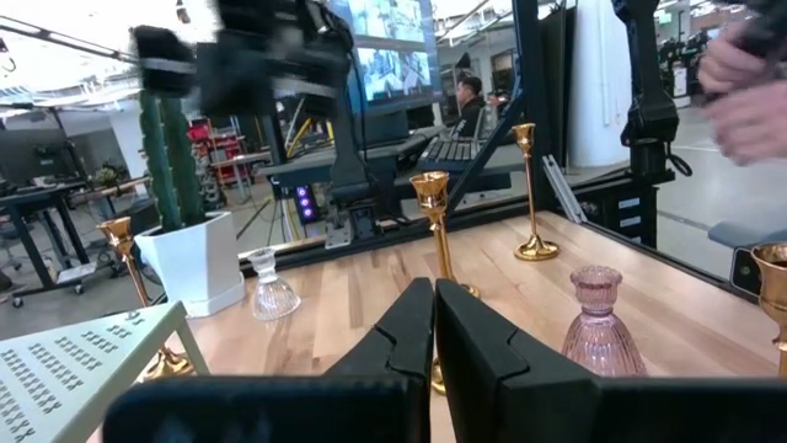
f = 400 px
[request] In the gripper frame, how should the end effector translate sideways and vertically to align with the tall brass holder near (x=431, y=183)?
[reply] To center the tall brass holder near (x=431, y=183) on the tool axis, the gripper moves 1.8 centimeters to the right and 2.9 centimeters down.
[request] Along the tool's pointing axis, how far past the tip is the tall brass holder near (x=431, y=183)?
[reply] The forward offset of the tall brass holder near (x=431, y=183) from the gripper's fingertips along the gripper's pointing direction is 24.2 centimeters.
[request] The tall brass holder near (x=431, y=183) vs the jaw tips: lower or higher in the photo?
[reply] The tall brass holder near (x=431, y=183) is higher in the photo.
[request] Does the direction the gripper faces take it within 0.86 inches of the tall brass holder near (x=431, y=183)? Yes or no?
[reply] no
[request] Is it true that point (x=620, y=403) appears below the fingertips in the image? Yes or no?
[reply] Yes.
